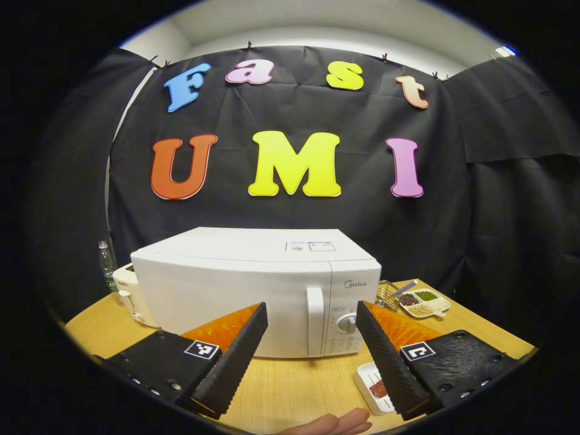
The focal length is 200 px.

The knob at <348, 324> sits 23.6 centimeters from the camera.
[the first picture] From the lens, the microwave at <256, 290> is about 23.2 centimeters away.
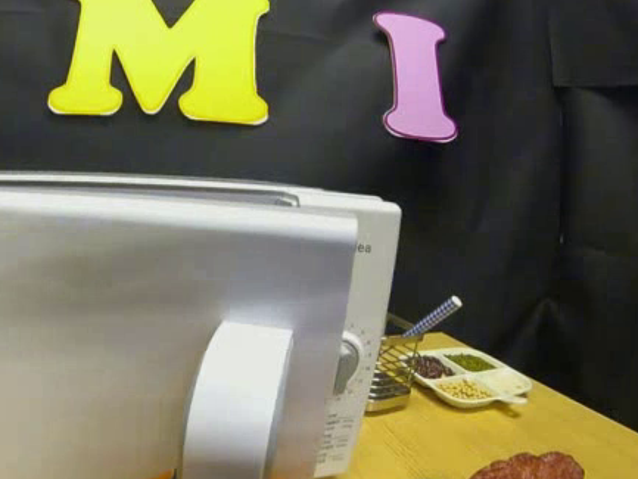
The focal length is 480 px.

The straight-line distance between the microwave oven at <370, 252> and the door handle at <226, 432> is 19.5 centimeters.
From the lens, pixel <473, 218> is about 87.8 centimeters away.
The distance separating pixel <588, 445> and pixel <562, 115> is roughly 82.6 centimeters.
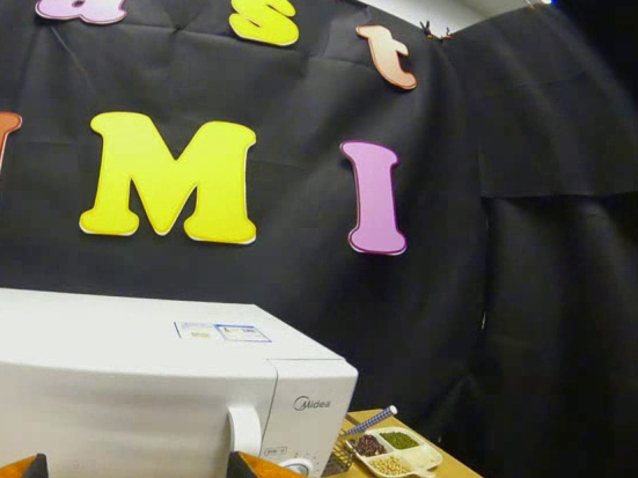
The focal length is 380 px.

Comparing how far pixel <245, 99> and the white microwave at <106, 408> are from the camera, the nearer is the white microwave at <106, 408>.
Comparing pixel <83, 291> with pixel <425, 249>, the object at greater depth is pixel <425, 249>.
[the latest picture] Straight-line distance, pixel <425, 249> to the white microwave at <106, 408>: 82.8 centimeters.
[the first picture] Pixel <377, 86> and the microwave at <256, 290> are 105.2 centimeters apart.
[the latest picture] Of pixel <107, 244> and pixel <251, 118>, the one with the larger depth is pixel <251, 118>.
